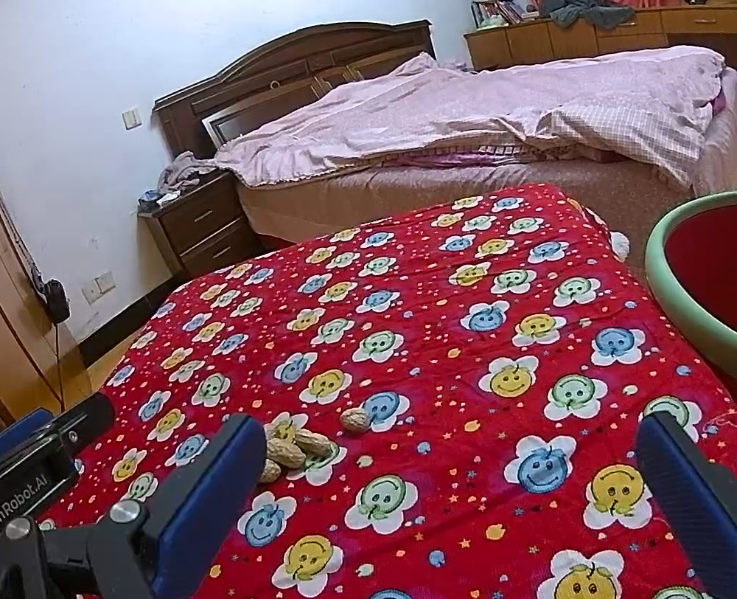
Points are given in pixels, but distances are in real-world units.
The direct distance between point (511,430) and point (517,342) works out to 8.0cm.
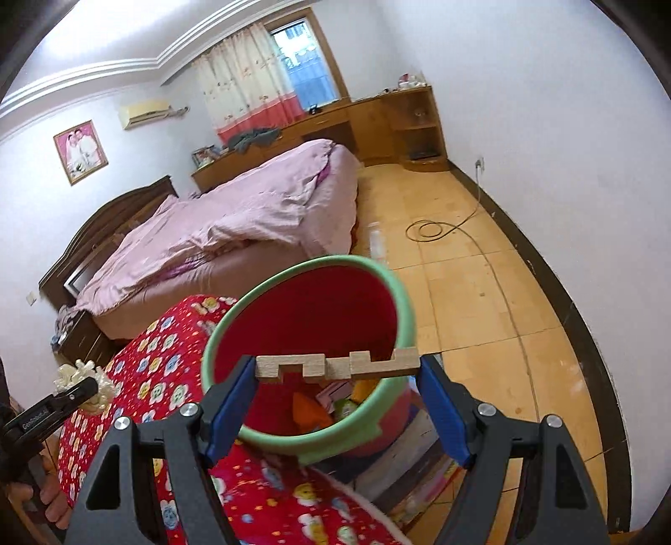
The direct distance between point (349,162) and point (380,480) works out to 204.5cm.
